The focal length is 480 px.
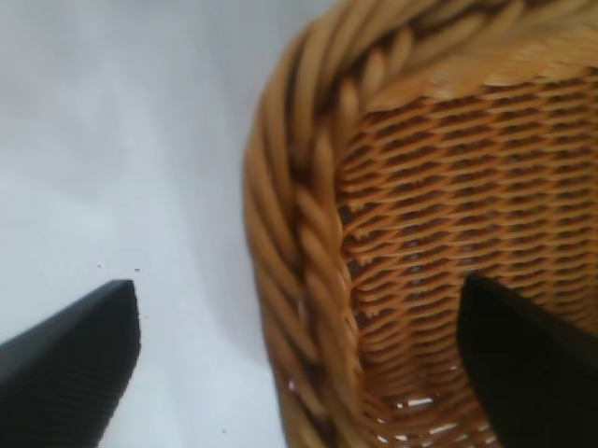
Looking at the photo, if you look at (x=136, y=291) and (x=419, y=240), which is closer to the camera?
(x=136, y=291)

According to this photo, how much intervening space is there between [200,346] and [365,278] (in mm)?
66

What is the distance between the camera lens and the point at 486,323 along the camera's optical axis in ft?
0.337

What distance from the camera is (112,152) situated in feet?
0.506

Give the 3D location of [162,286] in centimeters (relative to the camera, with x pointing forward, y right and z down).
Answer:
(16.8, -4.9, 2.6)

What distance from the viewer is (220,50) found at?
0.518 feet

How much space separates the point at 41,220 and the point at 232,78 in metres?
0.075

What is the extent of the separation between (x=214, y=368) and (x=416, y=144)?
0.110 meters

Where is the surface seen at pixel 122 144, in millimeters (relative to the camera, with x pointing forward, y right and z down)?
(155, -58, -22)

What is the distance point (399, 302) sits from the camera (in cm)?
17.7

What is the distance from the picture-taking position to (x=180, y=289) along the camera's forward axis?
17.0cm

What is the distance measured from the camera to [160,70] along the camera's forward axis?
15.4 cm

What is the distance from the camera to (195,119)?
16.0 centimetres

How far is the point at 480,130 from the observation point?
0.548 ft

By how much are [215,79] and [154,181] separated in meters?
0.039

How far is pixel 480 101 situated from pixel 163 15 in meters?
0.107

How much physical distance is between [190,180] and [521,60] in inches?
4.61

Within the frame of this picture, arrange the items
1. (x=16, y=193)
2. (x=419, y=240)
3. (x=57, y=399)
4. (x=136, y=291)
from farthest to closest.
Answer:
(x=419, y=240), (x=16, y=193), (x=136, y=291), (x=57, y=399)

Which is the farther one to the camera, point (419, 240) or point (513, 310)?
point (419, 240)

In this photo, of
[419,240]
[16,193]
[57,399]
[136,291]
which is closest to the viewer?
[57,399]

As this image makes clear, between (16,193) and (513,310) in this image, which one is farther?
(16,193)

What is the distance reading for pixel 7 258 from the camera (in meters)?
0.151

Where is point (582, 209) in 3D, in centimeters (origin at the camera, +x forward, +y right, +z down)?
(18.7, 10.7, -0.1)
